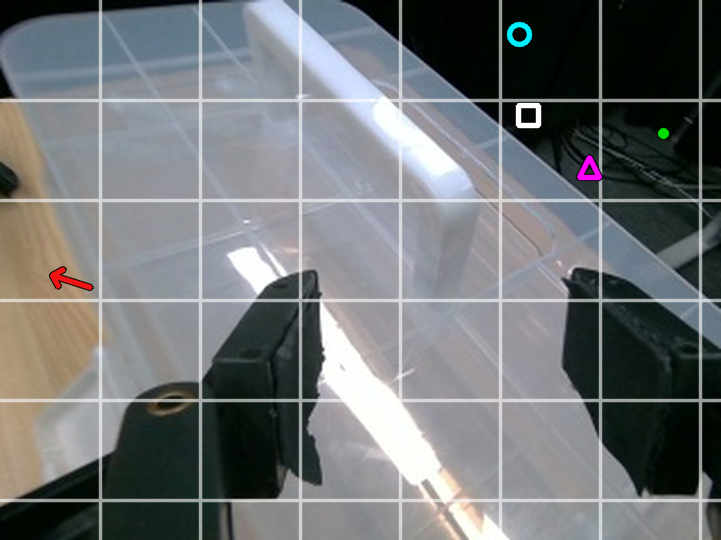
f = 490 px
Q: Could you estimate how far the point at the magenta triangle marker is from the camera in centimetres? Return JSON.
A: {"value_cm": 165}
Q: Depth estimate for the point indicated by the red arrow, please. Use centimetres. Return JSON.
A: {"value_cm": 35}
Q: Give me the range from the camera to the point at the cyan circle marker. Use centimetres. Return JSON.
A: {"value_cm": 132}
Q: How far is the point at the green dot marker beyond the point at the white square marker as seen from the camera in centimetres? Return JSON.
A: {"value_cm": 28}
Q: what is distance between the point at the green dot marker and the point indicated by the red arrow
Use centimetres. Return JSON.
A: {"value_cm": 209}
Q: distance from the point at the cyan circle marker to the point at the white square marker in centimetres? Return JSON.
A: {"value_cm": 29}
